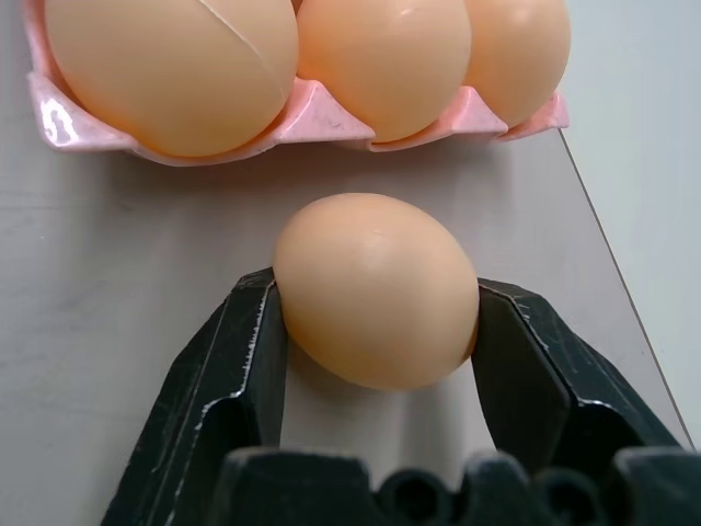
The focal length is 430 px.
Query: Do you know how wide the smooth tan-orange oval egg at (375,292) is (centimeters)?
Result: 4
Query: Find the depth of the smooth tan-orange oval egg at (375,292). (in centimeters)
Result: 8
